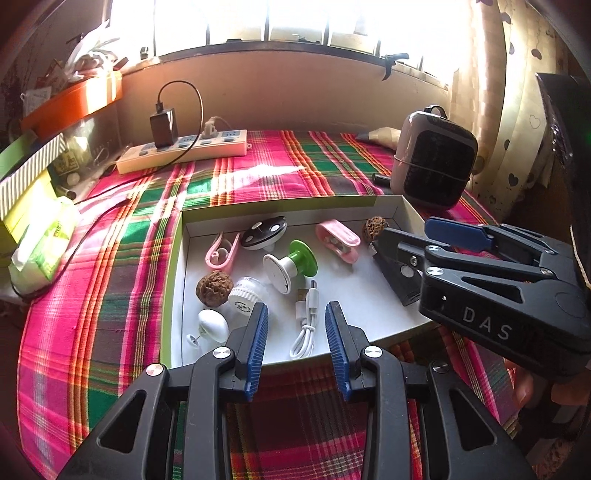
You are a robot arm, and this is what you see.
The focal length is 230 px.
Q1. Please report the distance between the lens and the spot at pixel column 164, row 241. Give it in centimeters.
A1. Around 21 cm

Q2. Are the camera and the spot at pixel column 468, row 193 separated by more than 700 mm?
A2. No

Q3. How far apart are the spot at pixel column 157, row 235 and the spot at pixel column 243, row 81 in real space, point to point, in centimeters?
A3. Around 42 cm

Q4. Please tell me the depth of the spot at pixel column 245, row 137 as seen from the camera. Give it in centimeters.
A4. Around 35 cm

